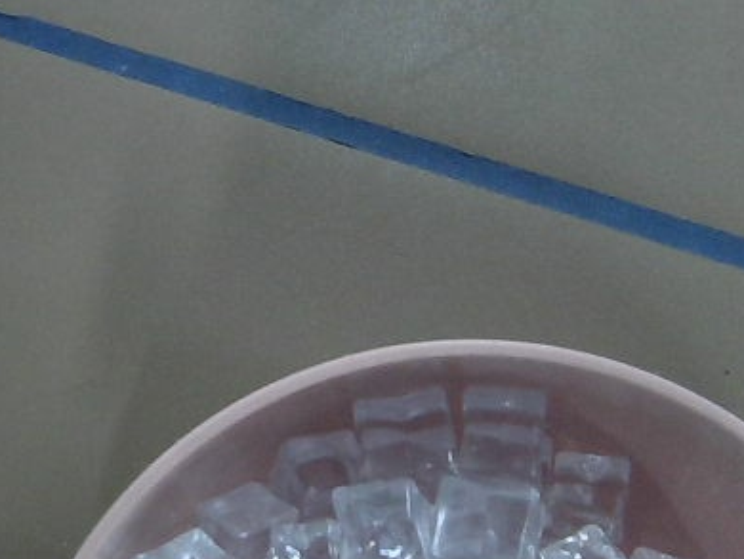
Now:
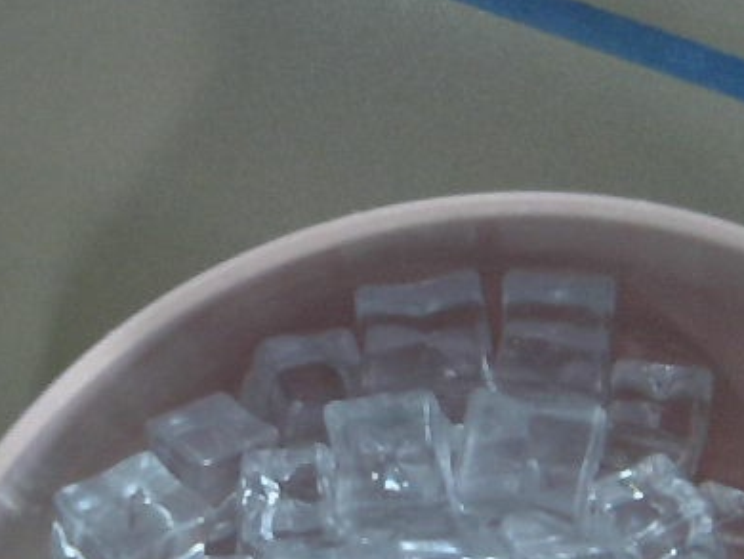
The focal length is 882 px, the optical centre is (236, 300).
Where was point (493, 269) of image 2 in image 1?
[455, 386]
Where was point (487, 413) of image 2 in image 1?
[455, 494]
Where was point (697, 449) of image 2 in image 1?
[619, 520]
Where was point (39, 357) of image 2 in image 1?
[106, 456]
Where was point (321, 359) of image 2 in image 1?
[329, 455]
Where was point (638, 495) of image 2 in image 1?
[577, 556]
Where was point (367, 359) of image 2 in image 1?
[364, 454]
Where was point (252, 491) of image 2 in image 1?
[279, 557]
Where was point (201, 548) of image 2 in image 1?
out of view
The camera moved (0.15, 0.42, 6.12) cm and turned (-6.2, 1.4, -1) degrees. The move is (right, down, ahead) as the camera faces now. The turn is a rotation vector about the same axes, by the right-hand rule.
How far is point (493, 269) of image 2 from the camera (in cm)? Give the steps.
In image 1: (455, 386)
Lens distortion: small
With the camera's turn undone = (455, 386) rotated by (6.2, -1.4, 1) degrees = (431, 294)
Disparity in x = 431 - 493 = -62 px
Pixels from centre = 431 - 236 = 195 px
Depth = (focal length × move right - pixels from centre × move ahead) / disparity = (882 × 0.15 - 195 × 6.12) / (-62) = (132.3 - 1193.4) / (-62) = -1061.1 / (-62) = 17.1 cm
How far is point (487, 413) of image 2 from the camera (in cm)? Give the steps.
In image 1: (455, 494)
Lens distortion: small
With the camera's turn undone = (455, 494) rotated by (6.2, -1.4, 1) degrees = (426, 399)
Disparity in x = 426 - 487 = -61 px
Pixels from centre = 426 - 236 = 190 px
Depth = (focal length × move right - pixels from centre × move ahead) / disparity = (882 × 0.15 - 190 × 6.12) / (-61) = (132.3 - 1162.8) / (-61) = -1030.5 / (-61) = 16.9 cm
